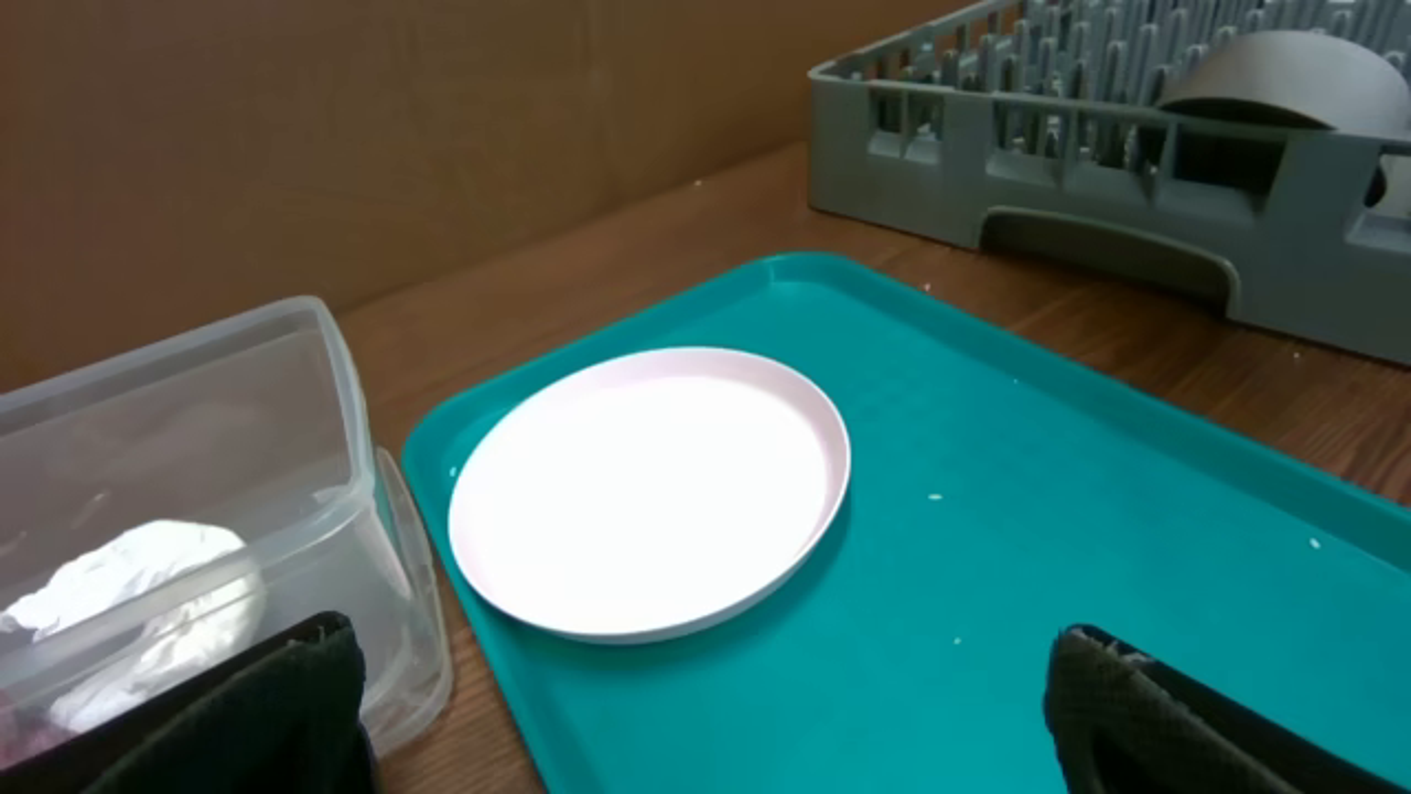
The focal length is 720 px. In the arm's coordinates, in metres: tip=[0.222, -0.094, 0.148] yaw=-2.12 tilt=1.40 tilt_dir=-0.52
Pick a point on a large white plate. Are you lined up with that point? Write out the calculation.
Large white plate: at (653, 484)
Going straight down, the gripper lands: below the picture
Gap right in the picture ≈ -0.047 m
Gap up in the picture ≈ 0.199 m
Picture right, in the arm's axes = (cos(yaw), sin(yaw)) = (cos(-2.12), sin(-2.12)) = (-0.522, -0.853)
Picture up, in the arm's axes = (-sin(yaw), cos(yaw)) = (0.853, -0.522)
Move = gap right × picture right + gap up × picture up = -0.047 × (-0.522, -0.853) + 0.199 × (0.853, -0.522) = (0.194, -0.064) m
New position = tip + move = (0.222, -0.094) + (0.194, -0.064) = (0.416, -0.158) m
Length of the move = √(0.194² + (-0.064)²) = 0.204 m
Lined up (within 0.02 m)? 0.204 ≥ 0.02, so no
